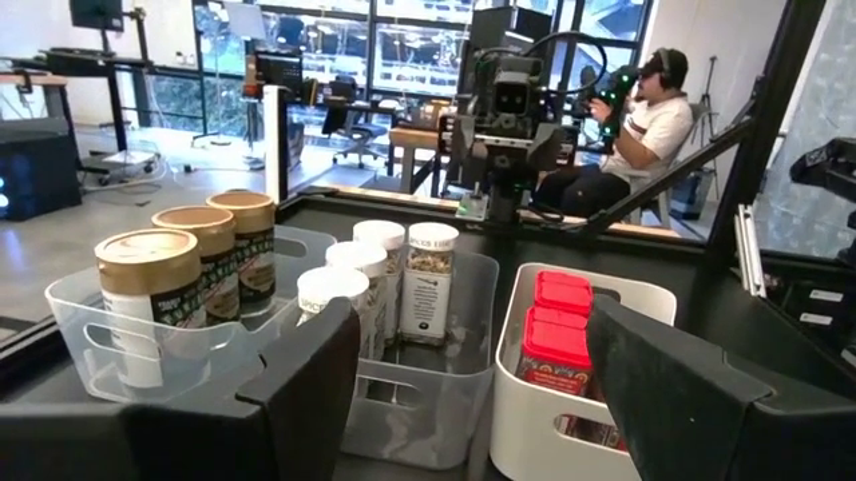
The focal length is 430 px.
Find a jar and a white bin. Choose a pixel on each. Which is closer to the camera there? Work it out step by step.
Jar: at (430, 265), depth ≈ 38.6 cm
White bin: at (537, 454), depth ≈ 27.1 cm
Depths: 27.1 < 38.6
Closer to the camera: white bin
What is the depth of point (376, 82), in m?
3.439
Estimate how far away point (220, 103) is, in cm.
365.1
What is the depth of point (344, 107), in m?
3.191
